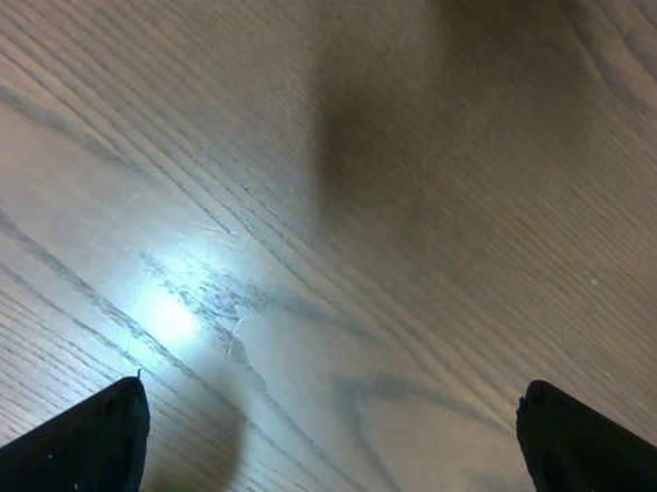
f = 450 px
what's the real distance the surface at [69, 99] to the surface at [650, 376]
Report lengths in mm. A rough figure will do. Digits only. 354
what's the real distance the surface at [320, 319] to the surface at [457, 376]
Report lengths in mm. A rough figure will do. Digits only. 86
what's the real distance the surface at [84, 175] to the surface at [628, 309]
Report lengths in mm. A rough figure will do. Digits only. 304
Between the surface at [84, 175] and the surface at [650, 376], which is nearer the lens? surface at [84, 175]
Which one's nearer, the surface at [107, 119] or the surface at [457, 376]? surface at [107, 119]
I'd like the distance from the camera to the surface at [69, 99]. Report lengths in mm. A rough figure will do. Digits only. 215
